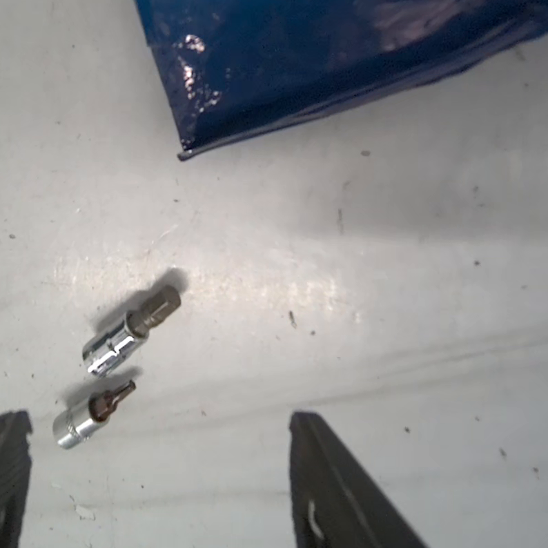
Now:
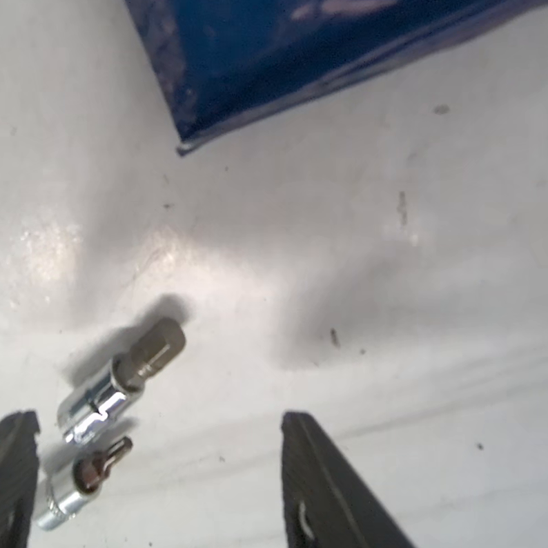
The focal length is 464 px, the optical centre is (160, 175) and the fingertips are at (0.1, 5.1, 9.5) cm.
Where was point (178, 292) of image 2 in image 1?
[179, 267]
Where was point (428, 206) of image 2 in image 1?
[358, 222]
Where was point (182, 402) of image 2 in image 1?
[176, 359]
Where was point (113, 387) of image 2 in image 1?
[125, 331]
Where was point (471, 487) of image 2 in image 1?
[402, 467]
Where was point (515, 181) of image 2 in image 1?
[419, 211]
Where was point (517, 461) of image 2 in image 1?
[439, 448]
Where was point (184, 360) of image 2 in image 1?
[180, 321]
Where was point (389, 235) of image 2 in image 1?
[331, 241]
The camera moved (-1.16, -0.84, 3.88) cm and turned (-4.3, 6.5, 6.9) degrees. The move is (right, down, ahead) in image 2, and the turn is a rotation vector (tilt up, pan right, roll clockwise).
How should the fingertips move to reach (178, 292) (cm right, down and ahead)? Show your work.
Same point in image 1: (179, 267)
Lens distortion: small
Without the rotation = (179, 267) rotated by (4.3, -6.5, -6.9) degrees = (135, 232)
Shift in y = 232 - 292 = -60 px
Pixels from centre = 232 - 175 = 57 px
Depth = (focal length * move down - pixels from centre * move ahead) / shift = (464 * (-0.84) - 57 * 3.88) / (-60) = (-389.76 - 221.16) / (-60) = -610.92 / (-60) = 10.2 cm
Right of the camera: about 0.4 cm
Down from the camera: about 2.4 cm
From the fingertips = (right, down, depth) - fingertips = (0.4, 2.4, 10.2) - (0.1, 5.1, 9.5) = (0.3, -2.7, 0.7) cm
Between the fingers? no
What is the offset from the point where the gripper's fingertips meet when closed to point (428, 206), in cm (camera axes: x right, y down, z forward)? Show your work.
Same point in image 1: (358, 222)
Lens distortion: small
Without the rotation = (358, 222) rotated by (4.3, -6.5, -6.9) degrees = (300, 166)
Shift in x = 300 - 428 = -128 px
Pixels from centre = 300 - 160 = 140 px
Depth = (focal length * move right - pixels from centre * move ahead) / shift = (464 * (-1.16) - 140 * 3.88) / (-128) = (-538.24 - 543.2) / (-128) = -1081.44 / (-128) = 8.4 cm
Right of the camera = (x - centre x) * depth / focal length = (428 - 160) * 8.4 / 464 = 4.9 cm
Down from the camera = (y - centre y) * depth / focal length = (206 - 175) * 8.4 / 464 = 0.6 cm
From the fingertips = (right, down, depth) - fingertips = (4.9, 0.6, 8.4) - (0.1, 5.1, 9.5) = (4.8, -4.5, -1.1) cm
Between the fingers? no
